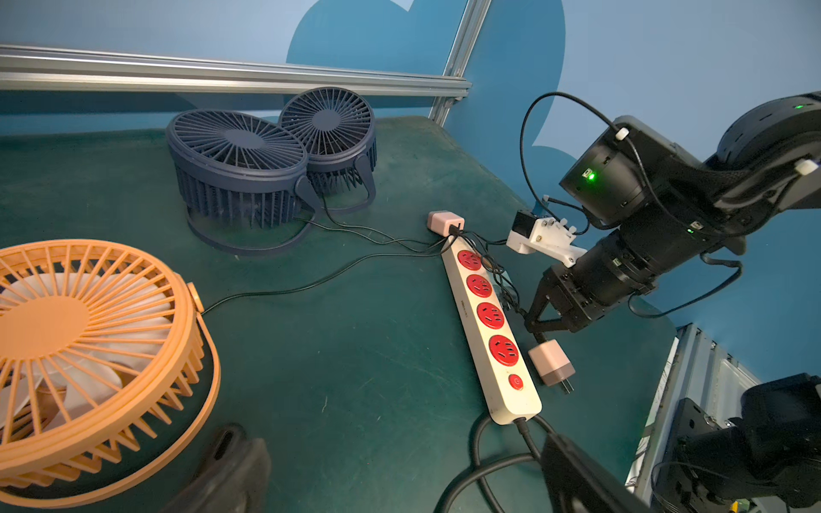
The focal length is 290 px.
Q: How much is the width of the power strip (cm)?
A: I'd put it at 5.1 cm.
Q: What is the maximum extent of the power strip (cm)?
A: Maybe 21.2 cm.
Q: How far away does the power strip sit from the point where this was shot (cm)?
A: 29.3 cm, roughly.
